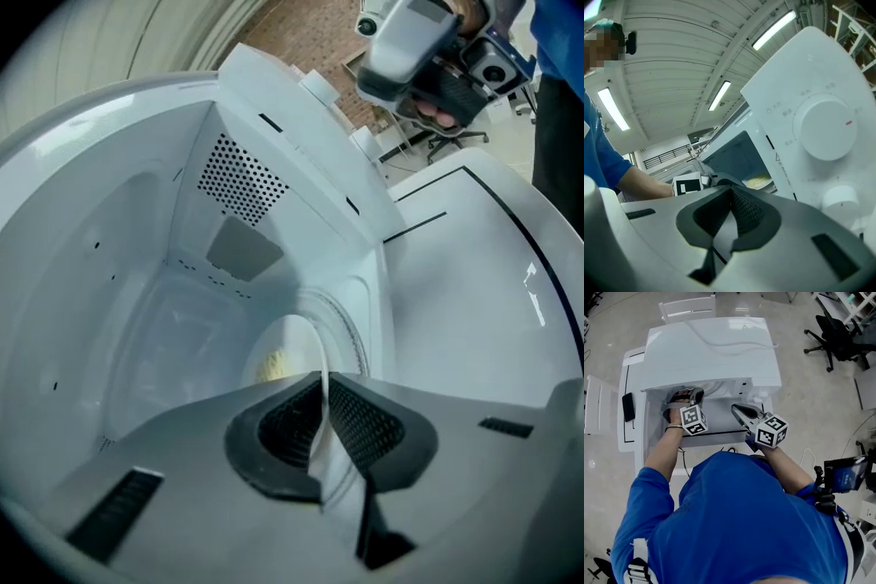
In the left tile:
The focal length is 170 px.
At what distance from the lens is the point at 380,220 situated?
16.5cm

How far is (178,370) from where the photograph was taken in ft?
0.749

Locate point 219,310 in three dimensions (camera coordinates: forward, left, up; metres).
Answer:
(0.295, 0.126, -0.032)

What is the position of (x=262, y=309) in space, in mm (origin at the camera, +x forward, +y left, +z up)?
(289, 49, -29)

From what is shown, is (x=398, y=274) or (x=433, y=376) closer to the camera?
(x=433, y=376)

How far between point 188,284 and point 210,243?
0.115 metres

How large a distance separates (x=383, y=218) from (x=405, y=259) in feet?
0.175

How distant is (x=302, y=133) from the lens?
0.110m

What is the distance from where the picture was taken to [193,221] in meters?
0.172

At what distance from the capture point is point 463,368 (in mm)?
84

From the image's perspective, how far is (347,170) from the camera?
131 millimetres

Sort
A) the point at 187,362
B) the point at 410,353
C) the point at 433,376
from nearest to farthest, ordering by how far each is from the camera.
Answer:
the point at 433,376, the point at 410,353, the point at 187,362

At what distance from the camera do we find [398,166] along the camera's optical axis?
4.846 ft

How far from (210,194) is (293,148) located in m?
0.081

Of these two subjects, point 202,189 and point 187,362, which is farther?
point 187,362

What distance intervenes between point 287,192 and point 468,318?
18.0 centimetres

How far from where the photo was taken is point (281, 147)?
0.331ft

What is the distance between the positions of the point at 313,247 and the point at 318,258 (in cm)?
1.6

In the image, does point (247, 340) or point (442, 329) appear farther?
point (247, 340)

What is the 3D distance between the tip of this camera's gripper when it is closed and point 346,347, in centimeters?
3.3

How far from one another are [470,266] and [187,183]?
0.267m

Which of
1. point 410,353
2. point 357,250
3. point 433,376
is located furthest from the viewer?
point 357,250

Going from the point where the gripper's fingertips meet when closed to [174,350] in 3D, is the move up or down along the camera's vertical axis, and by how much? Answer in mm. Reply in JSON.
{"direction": "down", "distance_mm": 35}

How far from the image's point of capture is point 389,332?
0.124 meters

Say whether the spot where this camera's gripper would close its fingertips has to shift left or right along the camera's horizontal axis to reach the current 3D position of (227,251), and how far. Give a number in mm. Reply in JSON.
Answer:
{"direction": "left", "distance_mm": 106}

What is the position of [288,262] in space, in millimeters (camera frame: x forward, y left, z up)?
(200, 4, 34)

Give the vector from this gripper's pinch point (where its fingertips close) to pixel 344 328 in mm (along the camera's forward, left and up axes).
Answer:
(32, -18, 21)
